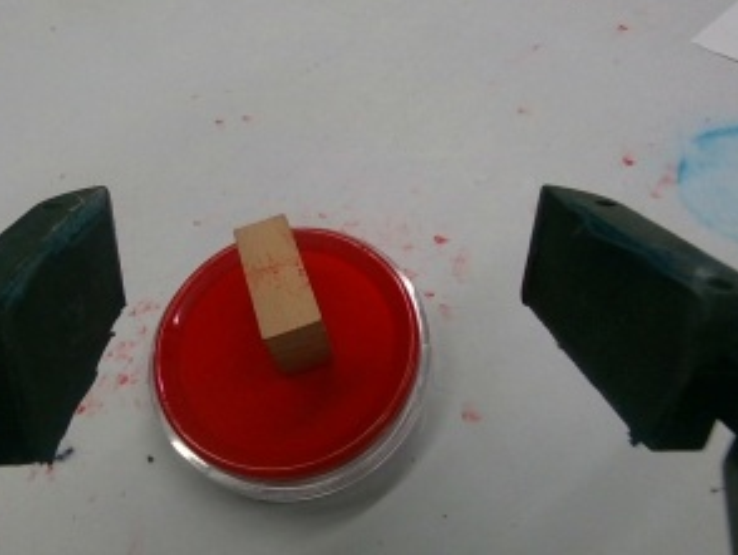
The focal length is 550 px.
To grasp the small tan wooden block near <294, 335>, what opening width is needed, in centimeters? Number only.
1.5
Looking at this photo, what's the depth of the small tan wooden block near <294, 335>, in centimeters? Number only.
13.2
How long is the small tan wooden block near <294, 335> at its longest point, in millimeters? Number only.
40
